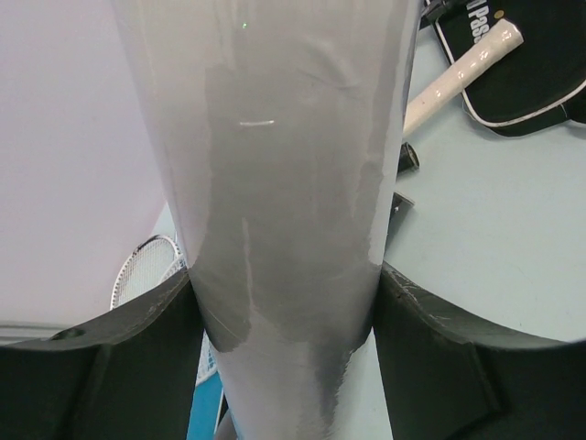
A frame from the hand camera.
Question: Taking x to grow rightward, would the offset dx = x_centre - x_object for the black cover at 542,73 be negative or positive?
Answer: Negative

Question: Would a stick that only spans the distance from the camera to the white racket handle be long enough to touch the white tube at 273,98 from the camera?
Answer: Yes

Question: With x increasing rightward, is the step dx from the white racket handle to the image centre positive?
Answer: No

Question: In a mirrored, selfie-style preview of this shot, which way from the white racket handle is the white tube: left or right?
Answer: Right

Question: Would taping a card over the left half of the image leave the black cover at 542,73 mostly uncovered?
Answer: Yes

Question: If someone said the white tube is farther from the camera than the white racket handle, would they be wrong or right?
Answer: Wrong

